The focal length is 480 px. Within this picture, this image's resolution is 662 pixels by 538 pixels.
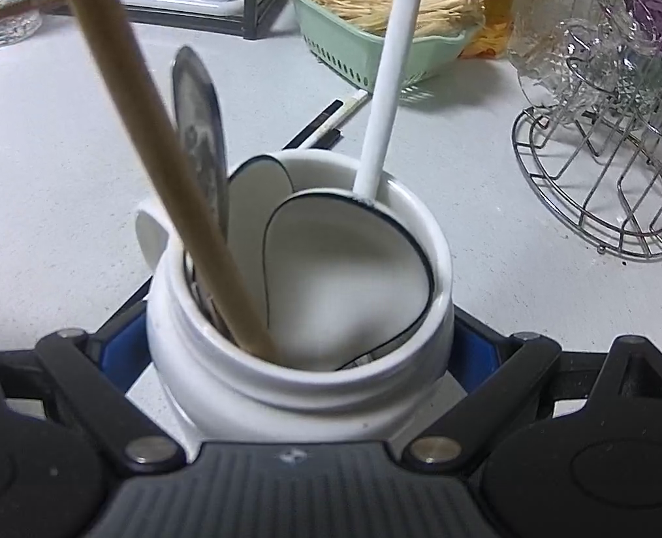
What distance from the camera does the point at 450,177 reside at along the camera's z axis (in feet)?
1.031

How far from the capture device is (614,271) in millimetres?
285

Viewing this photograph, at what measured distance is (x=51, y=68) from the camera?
13.28 inches

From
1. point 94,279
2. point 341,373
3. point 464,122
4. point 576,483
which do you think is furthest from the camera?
point 464,122

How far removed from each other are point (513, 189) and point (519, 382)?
269mm

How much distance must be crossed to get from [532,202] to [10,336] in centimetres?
32.9

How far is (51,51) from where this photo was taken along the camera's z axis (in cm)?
35.1

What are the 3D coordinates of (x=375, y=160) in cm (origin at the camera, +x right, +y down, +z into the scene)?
(1.0, -2.5, 10.9)

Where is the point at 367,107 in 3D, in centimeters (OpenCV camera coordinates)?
(2.9, -12.0, 34.9)

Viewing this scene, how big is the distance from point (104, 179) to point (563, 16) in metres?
0.391

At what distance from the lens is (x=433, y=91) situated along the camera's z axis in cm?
37.3

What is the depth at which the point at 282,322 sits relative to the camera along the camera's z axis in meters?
0.094

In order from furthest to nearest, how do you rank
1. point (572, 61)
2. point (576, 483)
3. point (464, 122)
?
1. point (464, 122)
2. point (572, 61)
3. point (576, 483)

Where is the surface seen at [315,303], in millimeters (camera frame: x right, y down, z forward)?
(-3, 7, 96)

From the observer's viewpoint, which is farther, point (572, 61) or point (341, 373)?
point (572, 61)

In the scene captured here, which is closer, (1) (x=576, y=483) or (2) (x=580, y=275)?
(1) (x=576, y=483)

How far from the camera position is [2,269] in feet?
0.743

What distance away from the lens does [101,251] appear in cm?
24.5

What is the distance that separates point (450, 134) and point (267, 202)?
0.274 meters

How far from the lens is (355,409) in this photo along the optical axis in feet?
0.292

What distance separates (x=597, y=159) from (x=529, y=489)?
373 mm

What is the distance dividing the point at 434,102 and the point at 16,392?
1.171 ft

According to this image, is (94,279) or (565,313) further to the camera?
(565,313)
